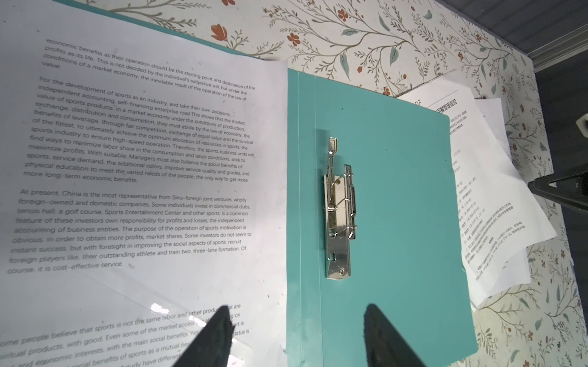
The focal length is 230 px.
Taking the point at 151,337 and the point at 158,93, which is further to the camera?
the point at 158,93

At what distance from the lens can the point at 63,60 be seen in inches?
6.61

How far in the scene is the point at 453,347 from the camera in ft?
0.936

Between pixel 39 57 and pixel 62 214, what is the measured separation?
4.05 inches

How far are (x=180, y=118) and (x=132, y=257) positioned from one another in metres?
0.106

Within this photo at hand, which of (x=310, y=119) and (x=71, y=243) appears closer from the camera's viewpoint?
(x=71, y=243)

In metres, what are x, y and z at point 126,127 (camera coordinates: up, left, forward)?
(0.039, 0.127, 0.177)

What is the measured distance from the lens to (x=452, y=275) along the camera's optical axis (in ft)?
1.005

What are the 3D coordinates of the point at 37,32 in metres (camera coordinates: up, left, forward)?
(0.098, 0.179, 0.164)

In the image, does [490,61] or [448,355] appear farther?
[490,61]

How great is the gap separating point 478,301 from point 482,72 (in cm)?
39.1

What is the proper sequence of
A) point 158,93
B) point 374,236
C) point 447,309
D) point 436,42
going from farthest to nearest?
point 436,42 > point 447,309 > point 374,236 > point 158,93

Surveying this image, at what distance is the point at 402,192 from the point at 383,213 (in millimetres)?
44

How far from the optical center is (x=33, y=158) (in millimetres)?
152

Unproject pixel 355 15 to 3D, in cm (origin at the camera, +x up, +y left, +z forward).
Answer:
(21.0, -8.4, 31.1)

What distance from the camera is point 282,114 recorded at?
0.235 metres

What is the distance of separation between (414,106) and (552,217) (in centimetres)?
43.1

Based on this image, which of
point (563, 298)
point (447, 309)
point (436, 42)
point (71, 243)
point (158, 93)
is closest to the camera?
point (71, 243)

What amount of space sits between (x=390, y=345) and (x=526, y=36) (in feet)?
2.612

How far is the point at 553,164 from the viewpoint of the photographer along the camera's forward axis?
56.5 centimetres

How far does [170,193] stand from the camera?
0.597ft

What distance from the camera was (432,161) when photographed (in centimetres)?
32.7

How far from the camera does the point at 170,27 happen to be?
0.205 meters
